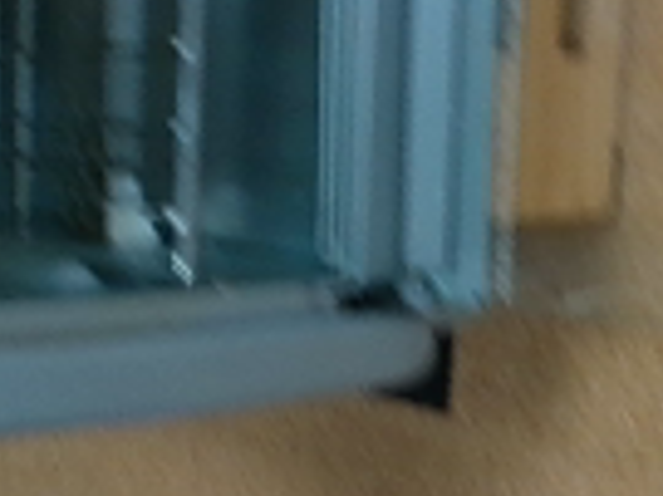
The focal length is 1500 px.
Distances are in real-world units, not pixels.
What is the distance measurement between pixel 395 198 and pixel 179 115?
0.06 metres

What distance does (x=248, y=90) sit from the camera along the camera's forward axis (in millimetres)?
384

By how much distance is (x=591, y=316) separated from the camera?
16.31 inches

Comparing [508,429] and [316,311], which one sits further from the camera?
[508,429]

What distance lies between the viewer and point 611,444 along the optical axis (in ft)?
1.35

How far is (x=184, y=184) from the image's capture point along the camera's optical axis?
32.9 cm

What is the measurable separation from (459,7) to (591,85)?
59 millimetres

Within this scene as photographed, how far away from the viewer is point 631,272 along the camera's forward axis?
40.1cm

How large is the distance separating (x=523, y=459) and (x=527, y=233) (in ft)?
0.22

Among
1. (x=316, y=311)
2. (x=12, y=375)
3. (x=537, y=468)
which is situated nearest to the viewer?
(x=12, y=375)

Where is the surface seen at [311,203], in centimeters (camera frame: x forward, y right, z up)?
(37.1, -0.5, 1.1)

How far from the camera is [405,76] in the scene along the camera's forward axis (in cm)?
36.0

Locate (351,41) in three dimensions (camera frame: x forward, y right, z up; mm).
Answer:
(356, 5, 49)

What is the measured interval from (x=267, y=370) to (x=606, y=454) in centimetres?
11.9

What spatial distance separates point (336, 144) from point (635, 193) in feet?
0.29

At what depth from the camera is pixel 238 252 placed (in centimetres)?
39.4

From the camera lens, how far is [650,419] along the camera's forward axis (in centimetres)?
40.0

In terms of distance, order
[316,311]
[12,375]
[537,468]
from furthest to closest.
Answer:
1. [537,468]
2. [316,311]
3. [12,375]

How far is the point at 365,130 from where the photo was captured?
0.36m

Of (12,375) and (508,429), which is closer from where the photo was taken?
(12,375)

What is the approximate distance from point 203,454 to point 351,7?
272mm

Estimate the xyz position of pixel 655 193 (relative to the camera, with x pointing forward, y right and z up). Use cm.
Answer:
(39.2, 8.5, 1.4)
